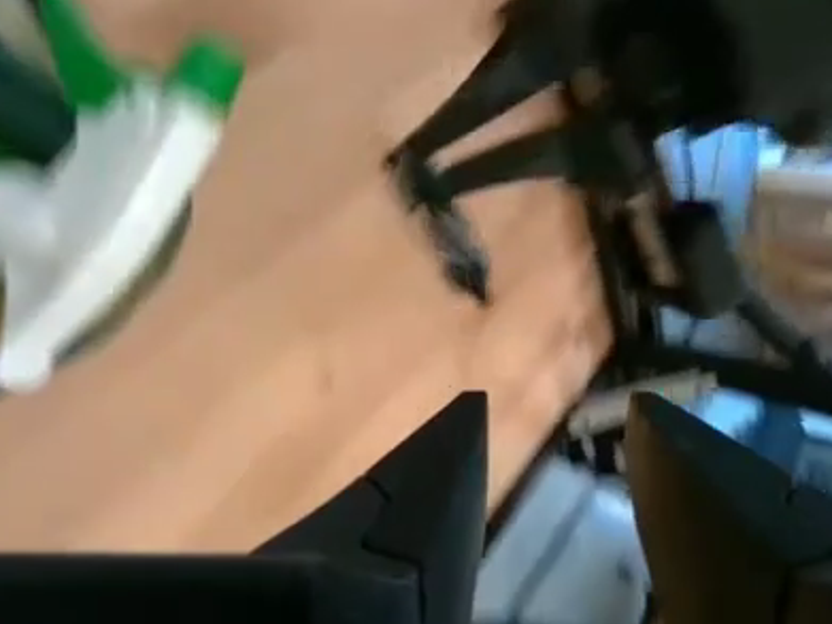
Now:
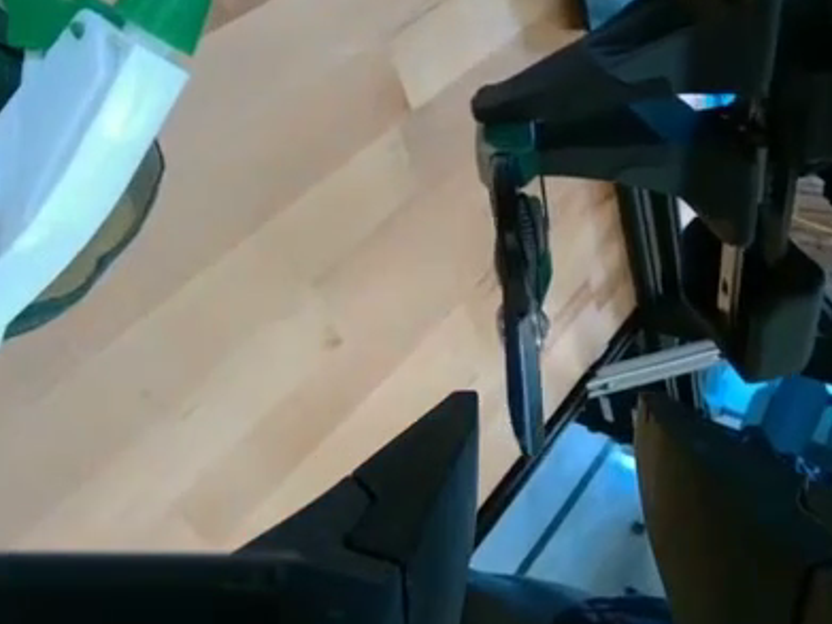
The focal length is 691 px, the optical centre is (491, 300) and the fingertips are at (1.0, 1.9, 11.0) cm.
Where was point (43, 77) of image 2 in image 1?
[98, 139]
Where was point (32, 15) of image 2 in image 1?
[86, 82]
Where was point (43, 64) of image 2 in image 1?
[97, 124]
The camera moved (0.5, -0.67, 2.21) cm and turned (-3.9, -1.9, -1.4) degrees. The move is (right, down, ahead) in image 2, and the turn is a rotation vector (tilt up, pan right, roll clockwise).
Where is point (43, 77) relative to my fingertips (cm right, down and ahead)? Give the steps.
In image 1: (98, 139)
Lens distortion: small
With the camera's turn undone = (98, 139) rotated by (3.9, 1.9, 1.4) degrees = (125, 83)
Disparity in x = 125 - 43 = 82 px
Pixels from centre = 125 - 491 = -366 px
Depth = (focal length * move right - pixels from centre * move ahead) / disparity = (691 * 0.5 - (-366) * 2.21) / 82 = (345.5 - (-808.86)) / 82 = 1154.36 / 82 = 14.1 cm
Right of the camera ≈ -9.3 cm
Down from the camera ≈ -4.6 cm
From the fingertips = (right, down, depth) - fingertips = (-9.3, -4.6, 14.1) - (1.0, 1.9, 11.0) = (-10.3, -6.5, 3.1) cm
Is that point where the fingertips would close? no
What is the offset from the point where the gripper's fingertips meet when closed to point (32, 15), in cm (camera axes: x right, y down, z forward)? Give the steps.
In image 1: (86, 82)
Lens distortion: small
With the camera's turn undone = (86, 82) rotated by (3.9, 1.9, 1.4) degrees = (113, 24)
Disparity in x = 113 - 32 = 81 px
Pixels from centre = 113 - 491 = -378 px
Depth = (focal length * move right - pixels from centre * move ahead) / disparity = (691 * 0.5 - (-378) * 2.21) / 81 = (345.5 - (-835.38)) / 81 = 1180.88 / 81 = 14.6 cm
Right of the camera = (x - centre x) * depth / focal length = (32 - 491) * 14.6 / 691 = -9.7 cm
Down from the camera = (y - centre y) * depth / focal length = (15 - 300) * 14.6 / 691 = -6.0 cm
From the fingertips = (right, down, depth) - fingertips = (-9.7, -6.0, 14.6) - (1.0, 1.9, 11.0) = (-10.7, -7.9, 3.6) cm
Is that point where the fingertips would close? no
